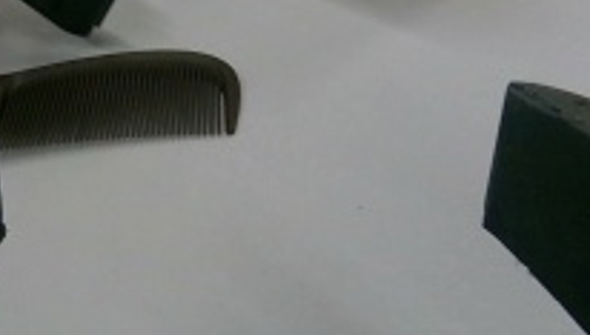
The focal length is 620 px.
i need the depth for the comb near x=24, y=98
around 9.8 inches
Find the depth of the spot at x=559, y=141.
around 3.7 inches
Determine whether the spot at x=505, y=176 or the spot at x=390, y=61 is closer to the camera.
the spot at x=505, y=176
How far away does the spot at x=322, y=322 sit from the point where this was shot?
around 7.1 inches
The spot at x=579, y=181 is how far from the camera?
around 3.6 inches
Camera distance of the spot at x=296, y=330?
around 7.1 inches
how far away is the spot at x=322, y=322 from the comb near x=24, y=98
around 6.2 inches
